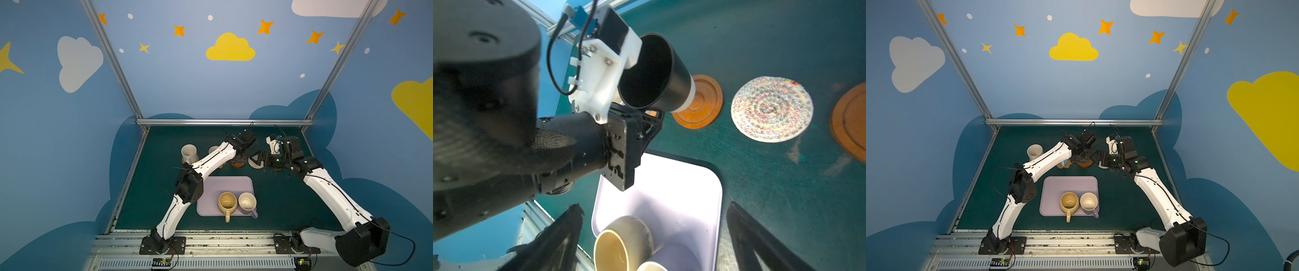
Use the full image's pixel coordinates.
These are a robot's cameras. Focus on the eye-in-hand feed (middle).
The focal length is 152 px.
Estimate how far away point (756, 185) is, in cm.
24.5
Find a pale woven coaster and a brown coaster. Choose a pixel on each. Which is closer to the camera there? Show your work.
Pale woven coaster: pixel (771, 109), depth ≈ 24.9 cm
Brown coaster: pixel (707, 103), depth ≈ 30.7 cm
Comparison: 24.9 < 30.7
Answer: pale woven coaster
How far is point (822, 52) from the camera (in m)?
0.232
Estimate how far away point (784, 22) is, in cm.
26.8
